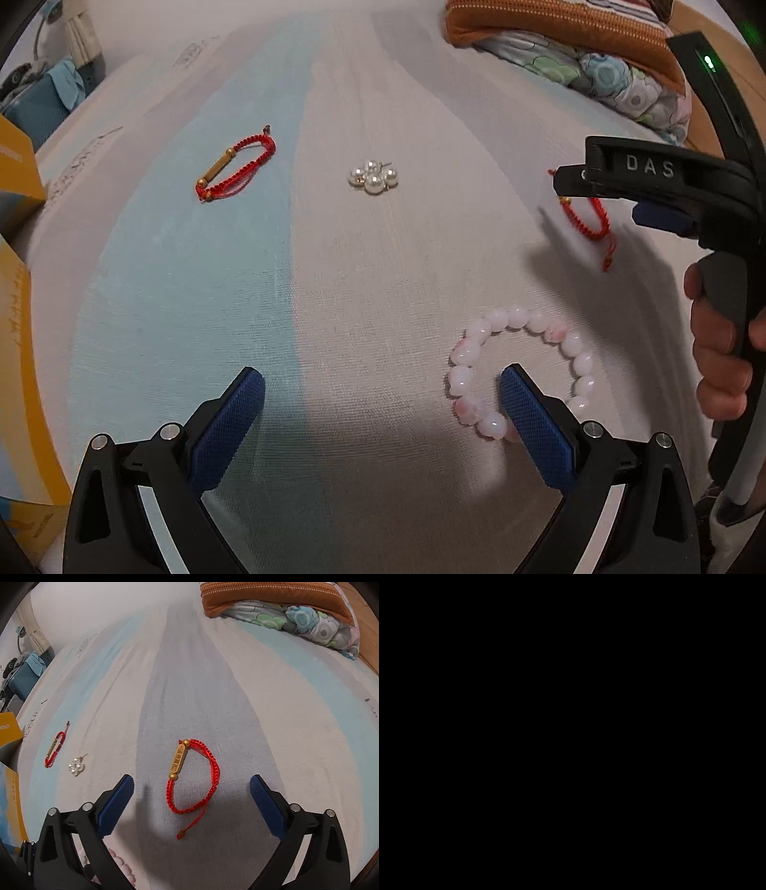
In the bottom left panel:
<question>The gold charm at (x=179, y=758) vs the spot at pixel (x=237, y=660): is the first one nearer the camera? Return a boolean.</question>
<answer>True</answer>
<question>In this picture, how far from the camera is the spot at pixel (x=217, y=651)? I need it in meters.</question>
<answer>0.278 m</answer>
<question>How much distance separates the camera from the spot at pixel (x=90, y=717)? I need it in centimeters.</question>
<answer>20.6 cm</answer>
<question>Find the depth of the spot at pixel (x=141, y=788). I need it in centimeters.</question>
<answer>13.5 cm</answer>
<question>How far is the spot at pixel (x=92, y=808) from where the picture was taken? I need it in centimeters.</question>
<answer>6.0 cm</answer>
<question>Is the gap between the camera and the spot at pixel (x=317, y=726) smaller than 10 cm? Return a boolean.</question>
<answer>False</answer>
